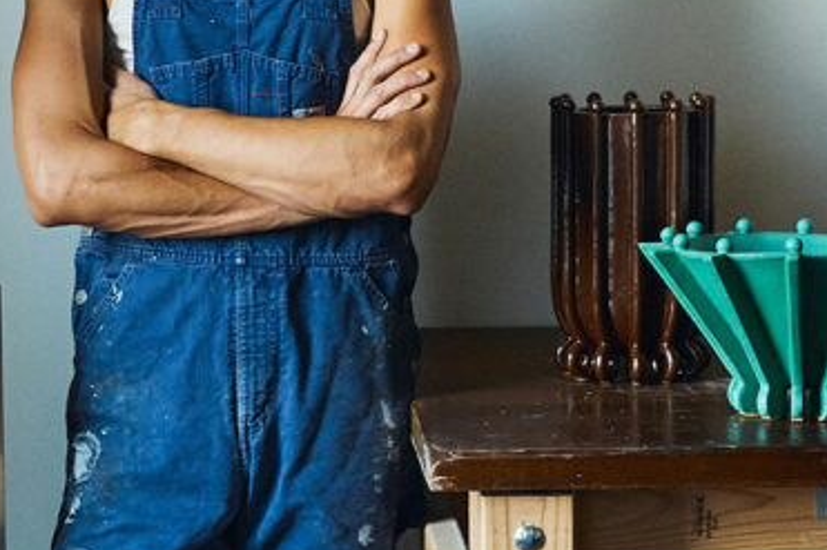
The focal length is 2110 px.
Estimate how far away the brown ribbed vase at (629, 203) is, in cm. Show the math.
Edge pixels: (632, 92), (632, 384)
True size ≈ 30.9 cm
Size in the image = 384 - 92 = 292 px
Distance = focal length × true size / size in the image = 2110 × 30.9 / 292 = 223.3 cm
